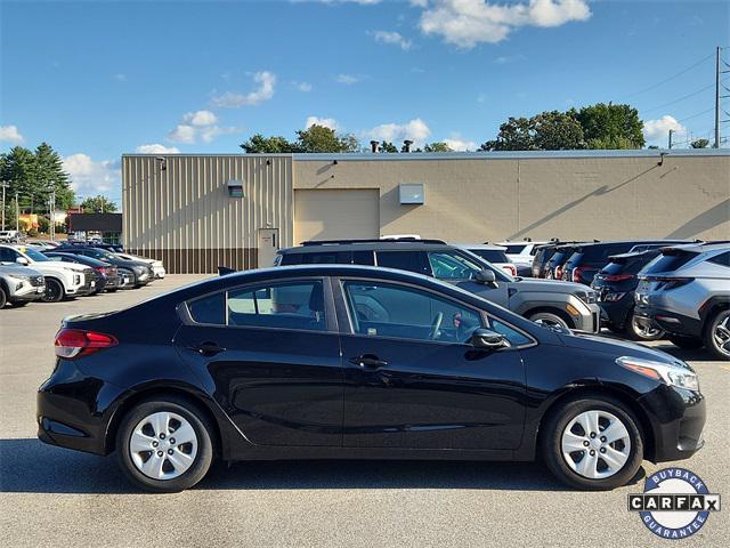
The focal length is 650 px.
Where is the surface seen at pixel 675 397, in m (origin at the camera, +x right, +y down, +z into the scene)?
(2.21, 0.88, 4.59)

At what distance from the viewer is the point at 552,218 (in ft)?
107

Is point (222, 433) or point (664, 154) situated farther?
point (664, 154)

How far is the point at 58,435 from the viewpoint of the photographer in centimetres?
468

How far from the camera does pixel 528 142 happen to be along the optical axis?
70.5m

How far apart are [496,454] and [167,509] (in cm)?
229

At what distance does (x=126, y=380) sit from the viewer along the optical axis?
14.9ft

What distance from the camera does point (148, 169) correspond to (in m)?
34.2

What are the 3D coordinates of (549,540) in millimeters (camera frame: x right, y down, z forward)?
(1081, 1563, 3787)

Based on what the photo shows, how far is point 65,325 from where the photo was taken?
488cm

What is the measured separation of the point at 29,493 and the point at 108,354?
3.79 feet

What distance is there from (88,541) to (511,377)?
2895 mm

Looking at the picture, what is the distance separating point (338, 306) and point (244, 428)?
109cm

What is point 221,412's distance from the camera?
4.56 meters

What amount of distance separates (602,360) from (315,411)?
206cm

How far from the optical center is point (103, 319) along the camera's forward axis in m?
4.82

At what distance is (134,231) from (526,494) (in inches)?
1296

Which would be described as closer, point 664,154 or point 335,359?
point 335,359

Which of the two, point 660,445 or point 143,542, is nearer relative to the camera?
point 143,542

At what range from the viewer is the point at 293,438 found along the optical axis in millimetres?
4578

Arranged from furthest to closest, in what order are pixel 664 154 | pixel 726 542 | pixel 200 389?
pixel 664 154
pixel 200 389
pixel 726 542

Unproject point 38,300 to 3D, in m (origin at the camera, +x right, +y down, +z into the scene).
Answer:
(-10.20, 0.84, 20.16)

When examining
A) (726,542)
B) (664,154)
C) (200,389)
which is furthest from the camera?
(664,154)
